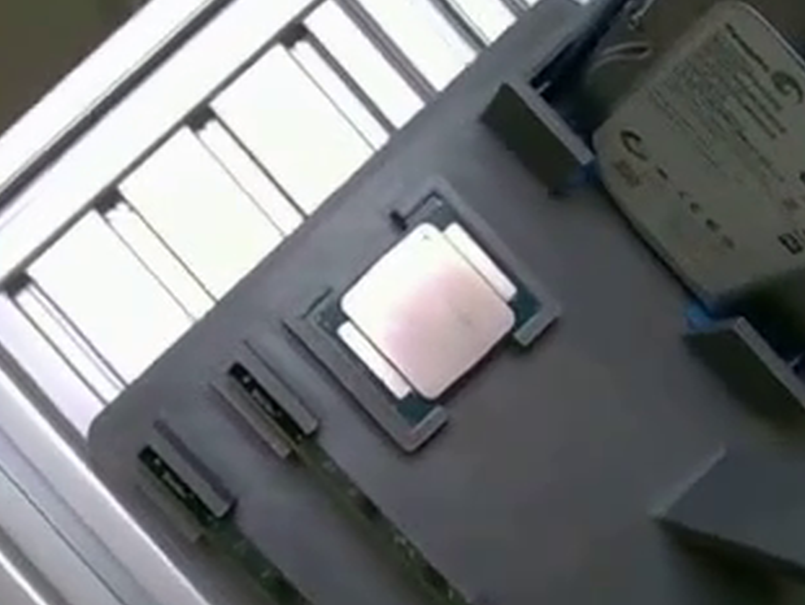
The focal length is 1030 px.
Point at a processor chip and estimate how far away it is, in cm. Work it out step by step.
Pixel: (429, 310)
Edges: (370, 370), (483, 256)
Span in the image = √((483 - 370)² + (370 - 256)²) = 161 px
Physical span ≈ 4.8 cm
Depth = focal length × physical span / span in the image = 1030 × 4.8 / 161 = 30.7 cm
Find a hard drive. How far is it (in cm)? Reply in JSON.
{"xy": [798, 131], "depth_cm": 21.2}
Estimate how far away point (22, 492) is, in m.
0.332
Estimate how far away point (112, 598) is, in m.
0.332
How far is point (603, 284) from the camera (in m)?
0.319
